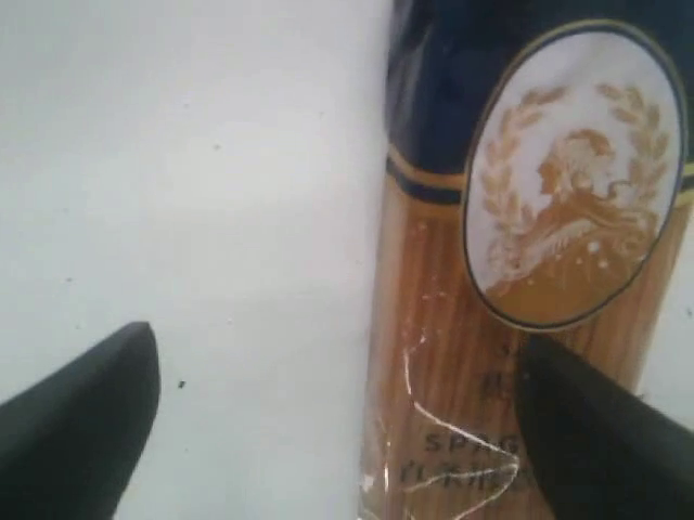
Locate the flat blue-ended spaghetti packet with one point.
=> (522, 272)
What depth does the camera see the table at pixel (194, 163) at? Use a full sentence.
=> In this image, the depth of the table at pixel (194, 163) is roughly 14.5 cm.
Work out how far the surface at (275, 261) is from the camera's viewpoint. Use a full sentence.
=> The surface at (275, 261) sits 15.9 cm from the camera.
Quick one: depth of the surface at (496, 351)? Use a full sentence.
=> The photo places the surface at (496, 351) at a depth of 14.5 cm.
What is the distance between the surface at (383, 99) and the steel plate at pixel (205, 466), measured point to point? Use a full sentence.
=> This image doesn't seem to have a steel plate in it.
